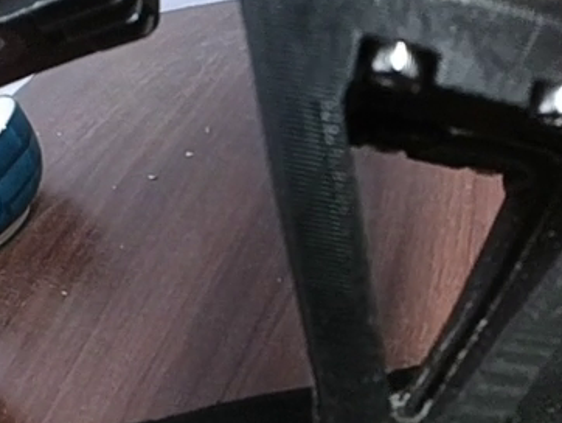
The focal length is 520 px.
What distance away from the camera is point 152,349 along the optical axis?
0.668 ft

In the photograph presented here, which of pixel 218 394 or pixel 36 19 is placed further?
pixel 218 394

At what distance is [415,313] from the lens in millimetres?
179

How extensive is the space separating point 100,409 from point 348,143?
6.77 inches

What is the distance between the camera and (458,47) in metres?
0.057

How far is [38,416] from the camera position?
195 mm

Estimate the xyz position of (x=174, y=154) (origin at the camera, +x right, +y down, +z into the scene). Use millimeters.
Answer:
(-63, -33, 306)

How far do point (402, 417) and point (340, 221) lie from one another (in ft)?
0.106

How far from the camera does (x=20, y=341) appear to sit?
23.1 centimetres

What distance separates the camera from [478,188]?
21.3 centimetres

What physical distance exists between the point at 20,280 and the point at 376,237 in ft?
0.634

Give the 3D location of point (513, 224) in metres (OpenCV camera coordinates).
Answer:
(0.037, 0.002, 0.078)

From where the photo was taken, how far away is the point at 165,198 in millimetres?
277

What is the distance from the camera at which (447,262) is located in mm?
190

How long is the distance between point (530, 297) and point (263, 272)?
0.157m

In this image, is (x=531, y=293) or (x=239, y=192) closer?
(x=531, y=293)

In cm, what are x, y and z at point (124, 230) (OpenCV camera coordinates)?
(-8.2, 1.0, 26.6)

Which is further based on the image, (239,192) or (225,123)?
(225,123)

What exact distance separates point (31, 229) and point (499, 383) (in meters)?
0.297

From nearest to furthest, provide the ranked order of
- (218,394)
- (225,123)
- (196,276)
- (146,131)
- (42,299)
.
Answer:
(218,394)
(196,276)
(42,299)
(225,123)
(146,131)

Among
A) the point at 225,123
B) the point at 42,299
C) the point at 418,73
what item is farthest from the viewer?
the point at 225,123

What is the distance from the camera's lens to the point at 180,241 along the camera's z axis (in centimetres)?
24.6

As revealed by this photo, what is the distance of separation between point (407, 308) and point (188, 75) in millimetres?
273
